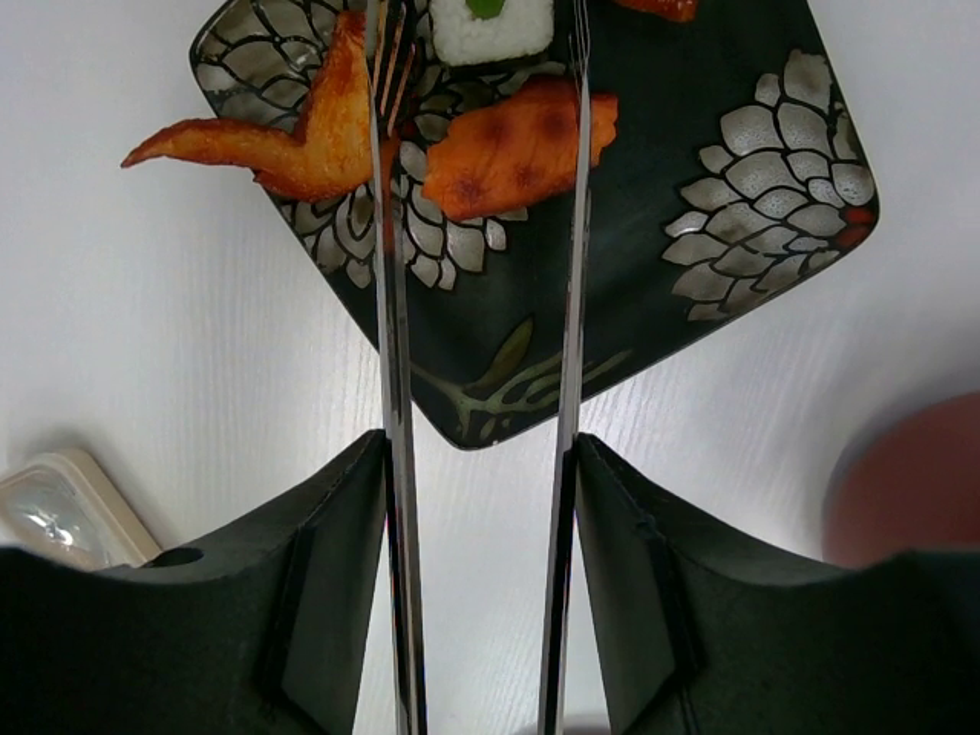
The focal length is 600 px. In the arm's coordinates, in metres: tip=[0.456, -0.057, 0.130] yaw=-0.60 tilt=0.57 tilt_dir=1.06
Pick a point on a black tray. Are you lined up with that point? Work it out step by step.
Black tray: at (689, 155)
Where the gripper would land: (500, 343)
Offset right in the image ≈ 0.070 m
Offset up in the image ≈ 0.076 m
Image right, in the arm's axes = (cos(yaw), sin(yaw)) = (cos(-0.60), sin(-0.60)) = (0.825, -0.565)
Image up, in the arm's axes = (-sin(yaw), cos(yaw)) = (0.565, 0.825)
Move = offset right × image right + offset up × image up = 0.070 × (0.825, -0.565) + 0.076 × (0.565, 0.825) = (0.101, 0.023) m
New position = tip + move = (0.456, -0.057) + (0.101, 0.023) = (0.557, -0.034) m
Distance to move = √(0.101² + 0.023²) = 0.104 m
Lined up (within 0.02 m)? 0.104 ≥ 0.02, so no
